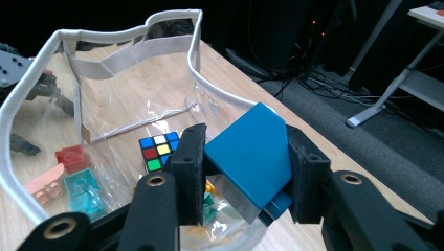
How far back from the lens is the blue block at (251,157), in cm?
8.4 centimetres

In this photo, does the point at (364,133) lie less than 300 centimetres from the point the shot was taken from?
Yes

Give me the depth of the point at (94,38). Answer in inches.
8.5 inches

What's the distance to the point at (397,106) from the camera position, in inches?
70.4 inches

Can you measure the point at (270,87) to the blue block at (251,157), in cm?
171.8 centimetres

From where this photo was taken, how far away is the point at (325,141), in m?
0.468 metres

